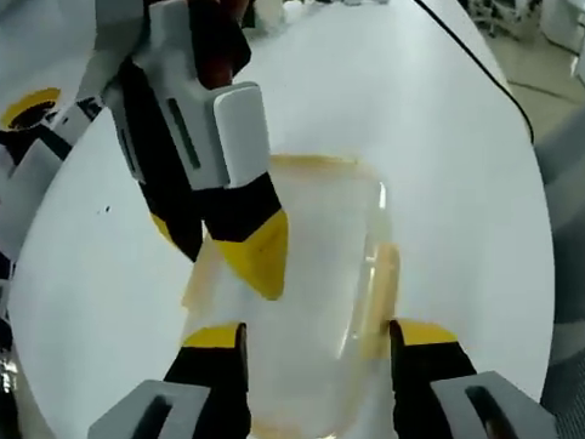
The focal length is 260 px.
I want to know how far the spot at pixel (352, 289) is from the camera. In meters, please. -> about 0.197 m
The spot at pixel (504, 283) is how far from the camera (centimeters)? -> about 15.4 cm
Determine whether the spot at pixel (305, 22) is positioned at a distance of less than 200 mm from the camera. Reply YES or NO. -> NO
